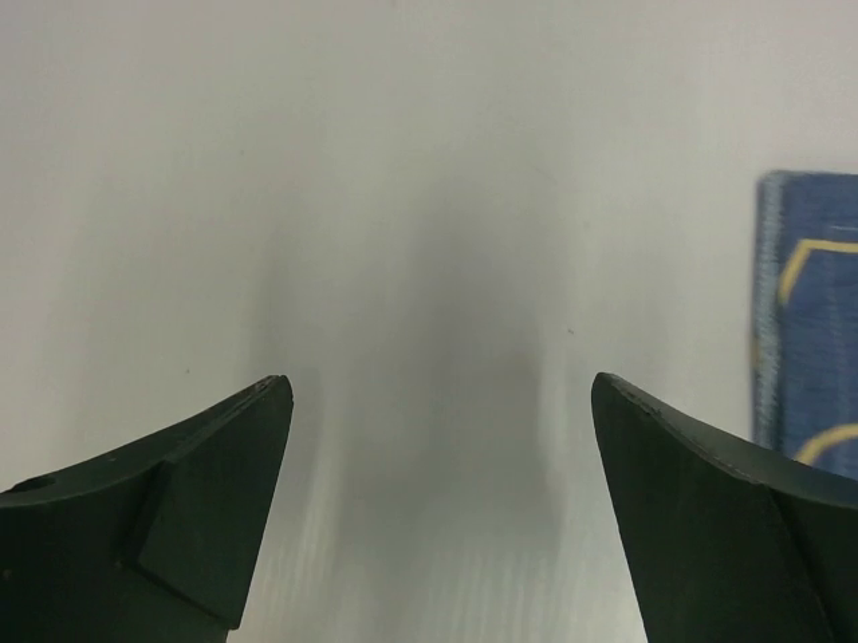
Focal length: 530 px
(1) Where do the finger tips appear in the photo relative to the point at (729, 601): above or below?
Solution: Above.
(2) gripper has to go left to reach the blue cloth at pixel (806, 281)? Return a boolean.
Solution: False
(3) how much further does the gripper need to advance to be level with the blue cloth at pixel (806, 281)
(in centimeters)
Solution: 4.6 centimetres.
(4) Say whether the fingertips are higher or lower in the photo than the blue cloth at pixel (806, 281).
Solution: Lower.
